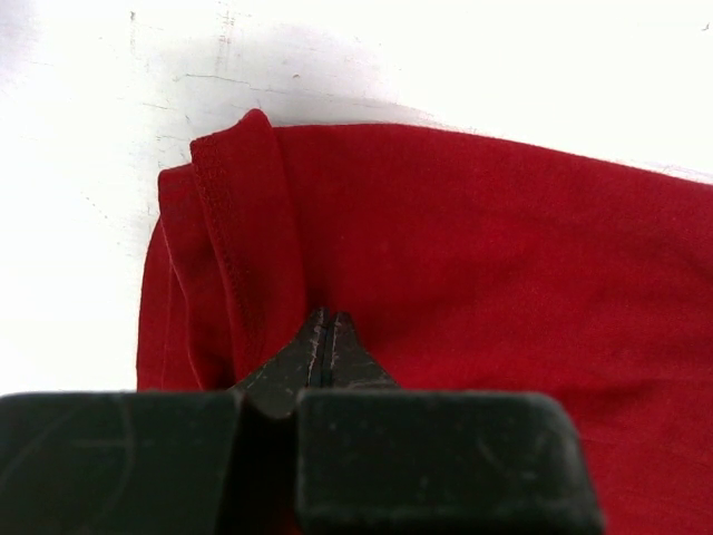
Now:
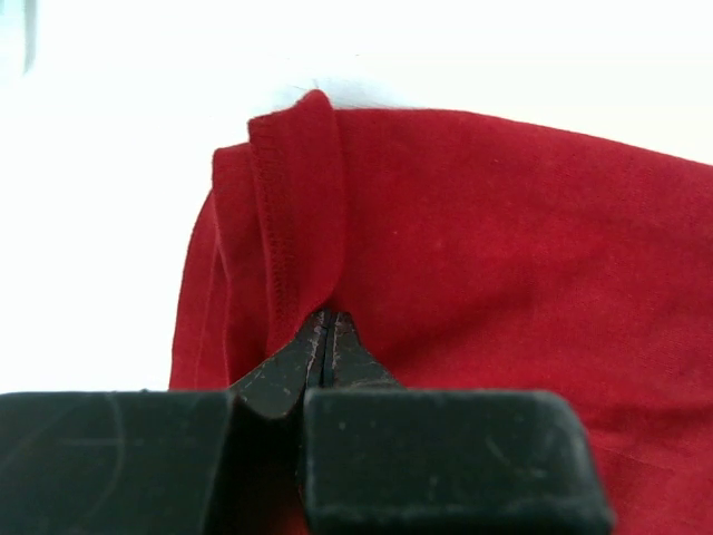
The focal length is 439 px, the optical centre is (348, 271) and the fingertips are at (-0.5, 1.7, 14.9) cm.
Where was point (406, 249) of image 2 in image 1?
[352, 254]
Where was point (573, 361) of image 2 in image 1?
[517, 350]
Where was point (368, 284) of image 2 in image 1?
[320, 288]
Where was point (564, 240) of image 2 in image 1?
[499, 239]
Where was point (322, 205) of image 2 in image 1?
[266, 219]
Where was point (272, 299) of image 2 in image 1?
[234, 313]
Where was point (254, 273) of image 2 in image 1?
[211, 289]
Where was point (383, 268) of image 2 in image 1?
[329, 275]
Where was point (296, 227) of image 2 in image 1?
[247, 242]
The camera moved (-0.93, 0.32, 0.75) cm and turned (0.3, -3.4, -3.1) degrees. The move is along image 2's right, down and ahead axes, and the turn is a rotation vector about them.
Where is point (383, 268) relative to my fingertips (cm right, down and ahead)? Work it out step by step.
Match in image 1: (329, 275)
Lens distortion: small
With the camera's turn undone = (329, 275) rotated by (-0.3, 3.4, 3.1) degrees = (355, 277)
Parallax in x = 355 - 383 = -28 px
Pixels from centre = 355 - 348 = 7 px
Depth = (focal length × move right - pixels from centre × move ahead) / parallax = (439 × (-0.93) - 7 × 0.75) / (-28) = (-408.27 - 5.25) / (-28) = -413.52 / (-28) = 14.8 cm
Right of the camera = (x - centre x) × depth / focal length = (383 - 348) × 14.8 / 439 = 1.2 cm
Down from the camera = (y - centre y) × depth / focal length = (268 - 271) × 14.8 / 439 = -0.1 cm
Offset = (right, down, depth) - fingertips = (1.2, -0.1, 14.8) - (-0.5, 1.7, 14.9) = (1.7, -1.8, -0.1) cm
If I closed now, would that point be between the fingertips? maybe
